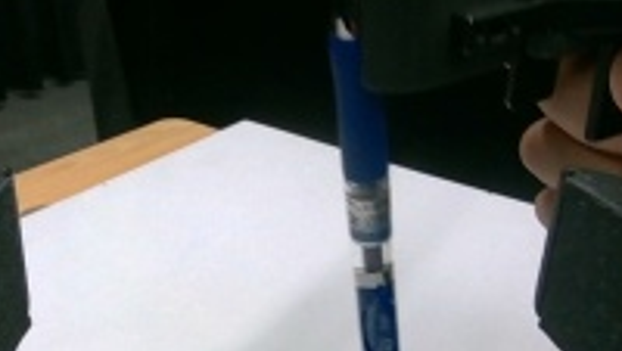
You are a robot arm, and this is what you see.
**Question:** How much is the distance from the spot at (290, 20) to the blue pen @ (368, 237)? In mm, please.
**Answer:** approximately 1186 mm

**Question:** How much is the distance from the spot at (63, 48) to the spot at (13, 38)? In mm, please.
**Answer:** approximately 239 mm

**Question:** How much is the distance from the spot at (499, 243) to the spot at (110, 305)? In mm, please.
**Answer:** approximately 279 mm

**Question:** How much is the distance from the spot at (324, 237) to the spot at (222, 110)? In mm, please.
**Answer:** approximately 1081 mm

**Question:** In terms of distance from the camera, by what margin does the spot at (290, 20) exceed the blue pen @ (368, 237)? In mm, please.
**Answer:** approximately 1142 mm

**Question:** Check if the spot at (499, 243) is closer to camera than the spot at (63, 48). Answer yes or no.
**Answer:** yes

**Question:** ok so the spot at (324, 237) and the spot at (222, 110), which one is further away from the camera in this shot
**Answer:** the spot at (222, 110)

